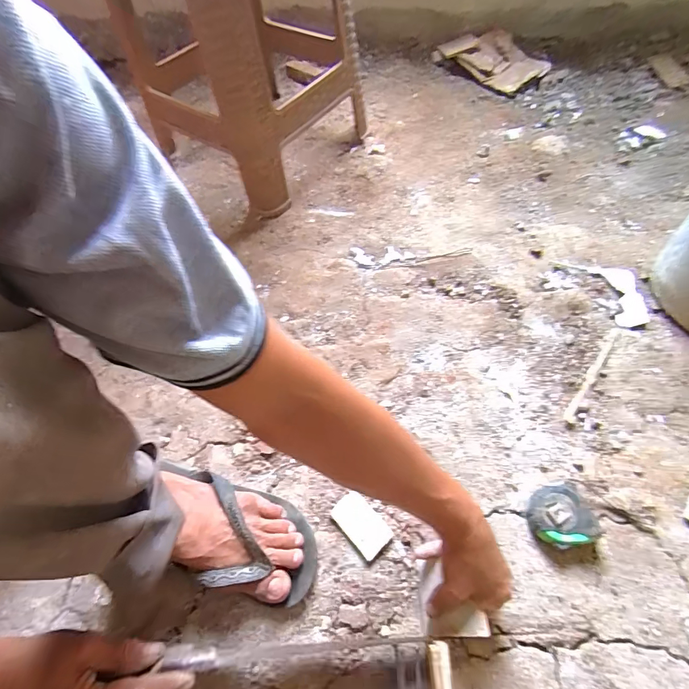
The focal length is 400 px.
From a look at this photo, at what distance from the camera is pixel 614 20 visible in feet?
3.764

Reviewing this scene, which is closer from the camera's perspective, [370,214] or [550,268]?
[550,268]

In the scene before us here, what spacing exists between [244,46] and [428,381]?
56.9 centimetres

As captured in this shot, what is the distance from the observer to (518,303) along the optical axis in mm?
679

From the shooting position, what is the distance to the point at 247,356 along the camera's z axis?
22.7cm

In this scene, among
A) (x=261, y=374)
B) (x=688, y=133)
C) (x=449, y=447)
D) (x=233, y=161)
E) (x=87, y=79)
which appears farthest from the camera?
(x=688, y=133)

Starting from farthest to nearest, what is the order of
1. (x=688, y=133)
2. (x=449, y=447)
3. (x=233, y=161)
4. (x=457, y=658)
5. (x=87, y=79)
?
1. (x=688, y=133)
2. (x=233, y=161)
3. (x=449, y=447)
4. (x=457, y=658)
5. (x=87, y=79)

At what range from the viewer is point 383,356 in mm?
631

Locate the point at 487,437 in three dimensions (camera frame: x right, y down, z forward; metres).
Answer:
(0.206, 0.134, 0.569)

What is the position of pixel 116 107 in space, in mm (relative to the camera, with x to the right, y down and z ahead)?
(-94, -98, 163)

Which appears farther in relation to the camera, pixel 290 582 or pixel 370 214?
pixel 370 214

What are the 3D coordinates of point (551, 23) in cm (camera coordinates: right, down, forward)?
(61.0, -94.7, 116.6)

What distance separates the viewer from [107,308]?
17.8cm

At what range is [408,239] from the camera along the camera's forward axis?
2.499ft

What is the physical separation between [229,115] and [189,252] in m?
0.608

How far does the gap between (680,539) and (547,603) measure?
18.9cm

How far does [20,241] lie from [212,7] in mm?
604

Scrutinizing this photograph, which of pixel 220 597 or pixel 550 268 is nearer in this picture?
pixel 220 597

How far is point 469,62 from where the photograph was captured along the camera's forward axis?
3.597 feet

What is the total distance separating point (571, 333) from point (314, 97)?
62.3cm

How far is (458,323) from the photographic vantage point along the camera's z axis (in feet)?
2.184

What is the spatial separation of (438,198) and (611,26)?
2.972ft

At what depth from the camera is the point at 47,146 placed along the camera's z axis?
12.9cm
